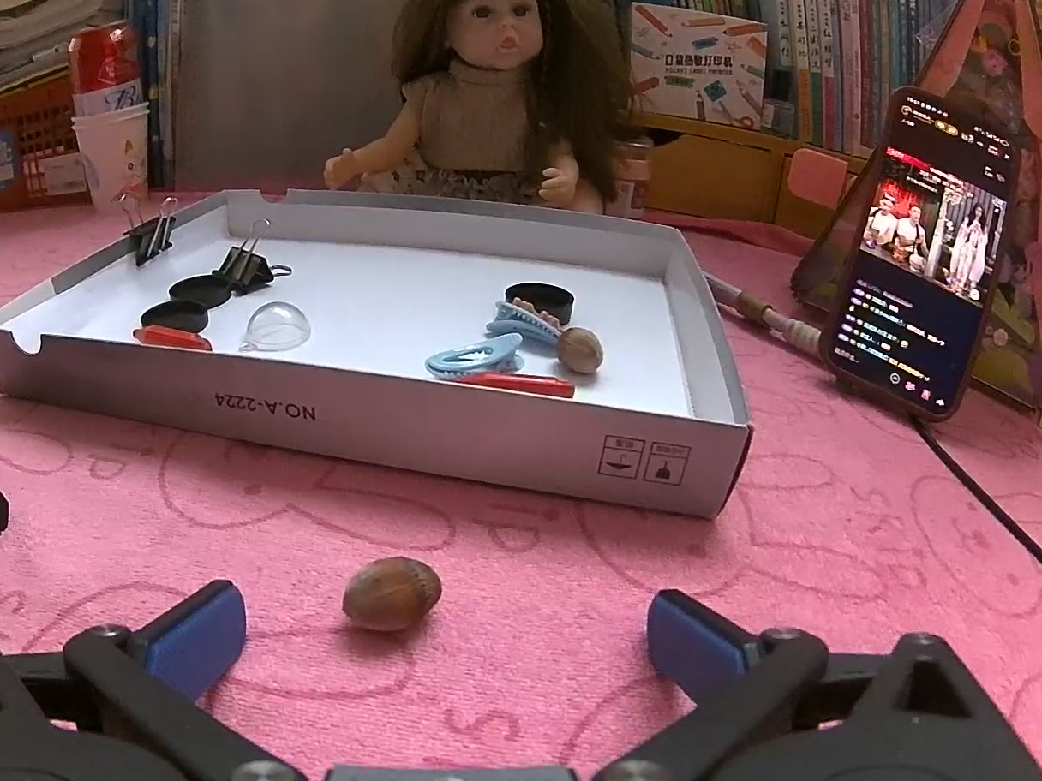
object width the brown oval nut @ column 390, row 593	2.3 centimeters
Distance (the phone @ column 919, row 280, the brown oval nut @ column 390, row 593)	27.8 centimeters
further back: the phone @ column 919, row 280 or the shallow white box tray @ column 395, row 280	The shallow white box tray
